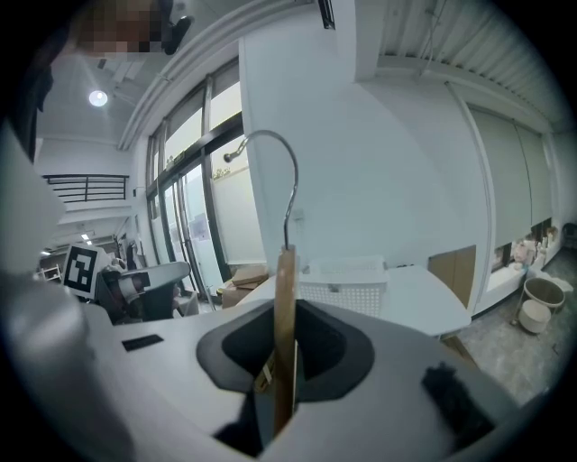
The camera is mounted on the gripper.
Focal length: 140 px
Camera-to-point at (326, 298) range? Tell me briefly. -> Approximately 46.9cm.
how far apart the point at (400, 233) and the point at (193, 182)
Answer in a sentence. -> It's about 281.1cm.
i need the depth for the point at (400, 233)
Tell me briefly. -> Roughly 90.8cm from the viewpoint.
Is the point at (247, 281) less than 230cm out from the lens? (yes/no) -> yes
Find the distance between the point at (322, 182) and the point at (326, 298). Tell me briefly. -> Somewhere around 87.9cm.
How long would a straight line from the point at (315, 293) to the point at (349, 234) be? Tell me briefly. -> About 69.6cm.
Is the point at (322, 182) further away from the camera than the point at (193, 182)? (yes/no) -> no
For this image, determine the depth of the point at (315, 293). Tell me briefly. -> Roughly 49.2cm.
